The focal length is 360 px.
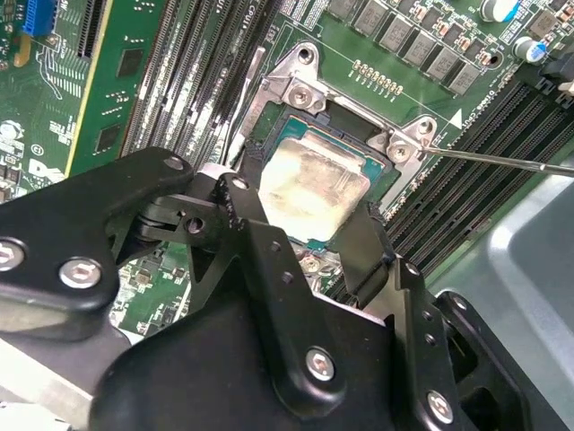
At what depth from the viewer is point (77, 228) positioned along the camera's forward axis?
68mm

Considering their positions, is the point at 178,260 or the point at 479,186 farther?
the point at 178,260

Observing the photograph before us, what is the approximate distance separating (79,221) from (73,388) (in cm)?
3.1

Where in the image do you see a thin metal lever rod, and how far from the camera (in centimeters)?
(503, 161), 10.9 centimeters

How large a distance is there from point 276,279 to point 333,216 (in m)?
0.086

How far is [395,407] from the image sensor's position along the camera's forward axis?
0.068m

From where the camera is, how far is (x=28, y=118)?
0.469ft

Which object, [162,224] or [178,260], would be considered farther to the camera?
[178,260]

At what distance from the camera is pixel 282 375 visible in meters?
0.060

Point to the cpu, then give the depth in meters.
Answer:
[315,187], 0.150 meters

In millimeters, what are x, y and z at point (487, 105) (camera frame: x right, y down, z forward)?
(79, -42, 138)

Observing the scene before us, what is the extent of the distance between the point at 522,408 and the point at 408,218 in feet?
0.314

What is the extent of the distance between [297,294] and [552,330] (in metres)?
0.115

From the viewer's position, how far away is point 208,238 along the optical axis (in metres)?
0.107

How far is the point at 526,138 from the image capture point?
144 mm

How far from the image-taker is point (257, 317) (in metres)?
0.072

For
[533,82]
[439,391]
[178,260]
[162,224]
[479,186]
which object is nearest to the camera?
[439,391]

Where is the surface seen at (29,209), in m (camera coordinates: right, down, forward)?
(-0.048, -0.001, 0.066)

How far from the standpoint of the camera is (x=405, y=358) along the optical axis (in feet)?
0.250
